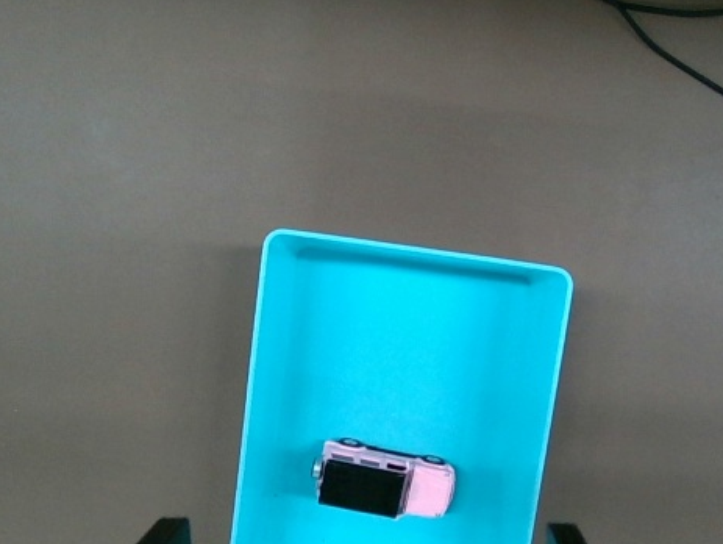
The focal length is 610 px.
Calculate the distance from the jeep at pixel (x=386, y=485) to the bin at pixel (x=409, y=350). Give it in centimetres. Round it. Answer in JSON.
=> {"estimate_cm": 12}
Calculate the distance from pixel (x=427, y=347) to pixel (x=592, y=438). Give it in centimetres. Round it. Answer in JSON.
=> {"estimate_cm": 18}
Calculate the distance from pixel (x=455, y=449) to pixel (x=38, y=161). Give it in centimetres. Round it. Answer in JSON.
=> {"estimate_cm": 47}
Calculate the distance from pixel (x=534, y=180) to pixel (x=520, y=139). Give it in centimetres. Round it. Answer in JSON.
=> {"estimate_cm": 4}
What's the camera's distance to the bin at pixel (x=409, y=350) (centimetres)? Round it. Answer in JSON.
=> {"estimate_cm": 56}
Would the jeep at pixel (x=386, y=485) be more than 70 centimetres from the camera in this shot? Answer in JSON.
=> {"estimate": false}
